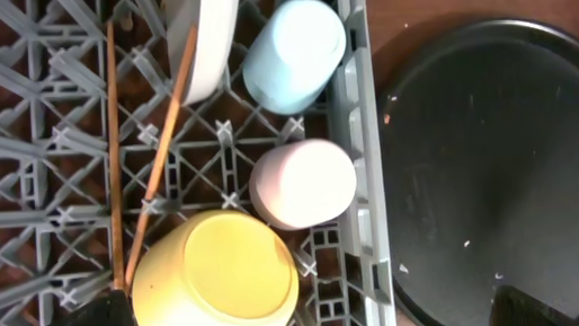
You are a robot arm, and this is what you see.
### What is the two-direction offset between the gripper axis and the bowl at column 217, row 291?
Left 6.0 cm, down 9.2 cm.

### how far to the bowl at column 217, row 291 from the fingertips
15.1 cm.

